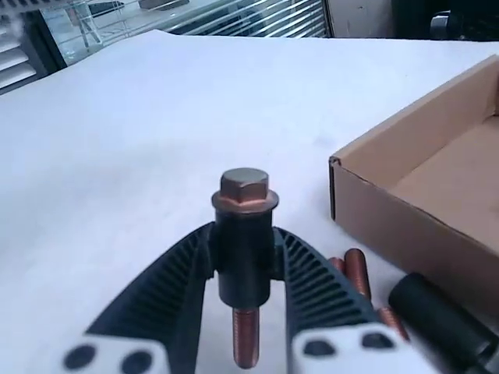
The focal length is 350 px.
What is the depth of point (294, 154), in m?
0.302
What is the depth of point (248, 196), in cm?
11.9
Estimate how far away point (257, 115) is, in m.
0.372
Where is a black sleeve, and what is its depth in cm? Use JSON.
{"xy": [242, 264], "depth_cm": 12.4}
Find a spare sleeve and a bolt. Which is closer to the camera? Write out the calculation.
Spare sleeve: at (429, 311), depth ~ 16.3 cm
Bolt: at (244, 191), depth ~ 11.8 cm
Compare the depths: 11.8 < 16.3
Closer to the camera: bolt
